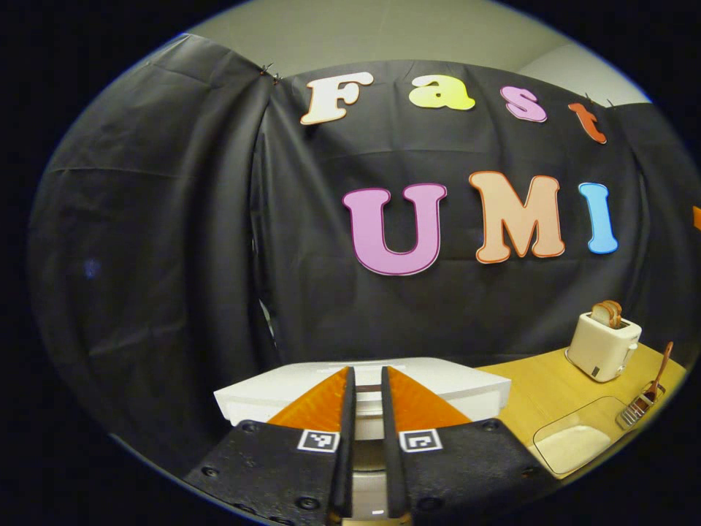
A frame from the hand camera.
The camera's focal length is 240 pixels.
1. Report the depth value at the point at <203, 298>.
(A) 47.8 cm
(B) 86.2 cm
A
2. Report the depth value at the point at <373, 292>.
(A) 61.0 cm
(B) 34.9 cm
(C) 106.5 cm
A
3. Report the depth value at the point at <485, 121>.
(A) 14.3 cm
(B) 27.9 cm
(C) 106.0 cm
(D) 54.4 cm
D
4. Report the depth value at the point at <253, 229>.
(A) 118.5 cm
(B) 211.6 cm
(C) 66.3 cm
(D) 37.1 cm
C
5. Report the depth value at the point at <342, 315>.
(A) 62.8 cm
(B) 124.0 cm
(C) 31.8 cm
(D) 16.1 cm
A
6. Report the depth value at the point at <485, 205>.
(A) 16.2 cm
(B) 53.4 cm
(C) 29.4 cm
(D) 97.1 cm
B
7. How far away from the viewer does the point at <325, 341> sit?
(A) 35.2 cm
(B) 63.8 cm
B
